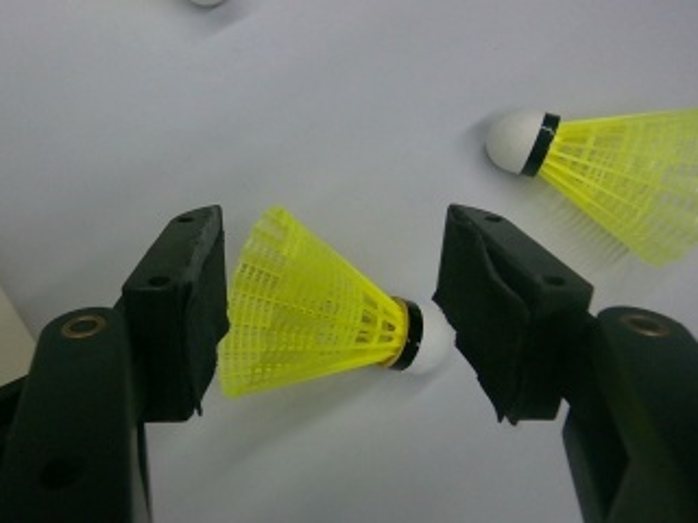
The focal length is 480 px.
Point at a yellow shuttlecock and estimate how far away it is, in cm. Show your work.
Location: (648, 168)
Edges: (620, 117), (625, 243)
Size in the image = √((625 − 620)² + (243 − 117)²) = 126 px
Actual size ≈ 4.9 cm
Distance = focal length × actual size ÷ size in the image = 480 × 4.9 ÷ 126 = 18.7 cm
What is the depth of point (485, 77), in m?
0.22
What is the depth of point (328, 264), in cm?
15.3
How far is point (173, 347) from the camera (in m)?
0.08
